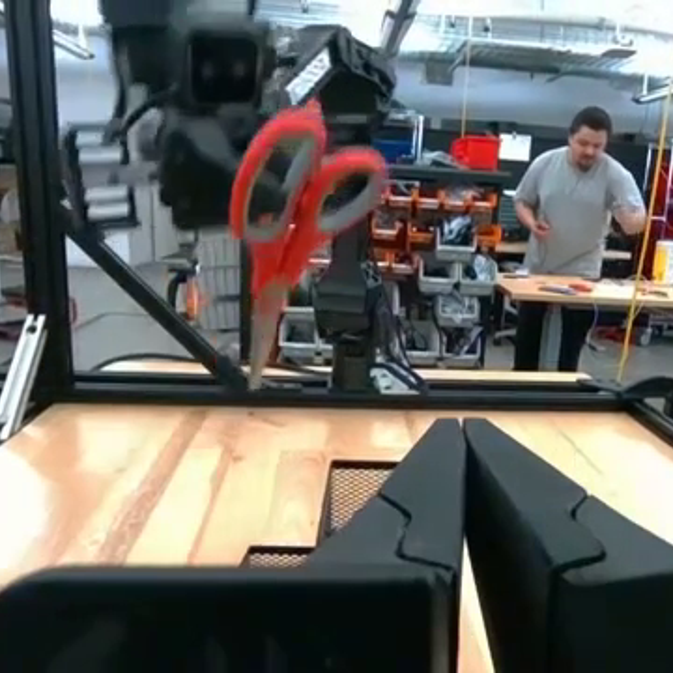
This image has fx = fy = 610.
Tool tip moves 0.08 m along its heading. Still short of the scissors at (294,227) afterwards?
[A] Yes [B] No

[A] Yes

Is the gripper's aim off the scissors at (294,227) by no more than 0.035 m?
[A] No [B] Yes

[A] No

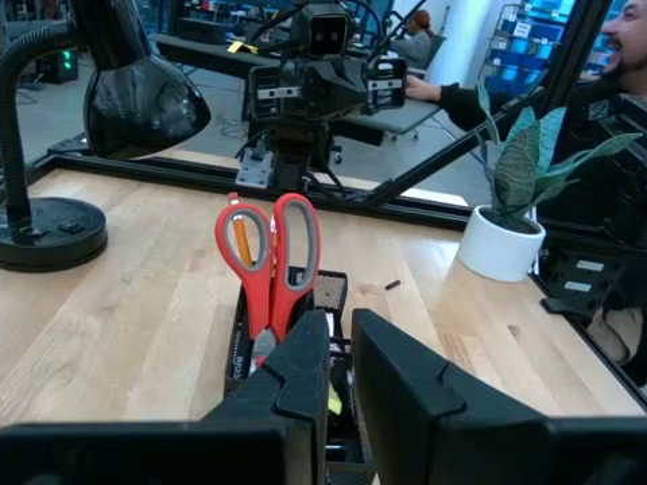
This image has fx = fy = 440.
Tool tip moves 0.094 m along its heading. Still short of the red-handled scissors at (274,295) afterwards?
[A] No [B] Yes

[B] Yes

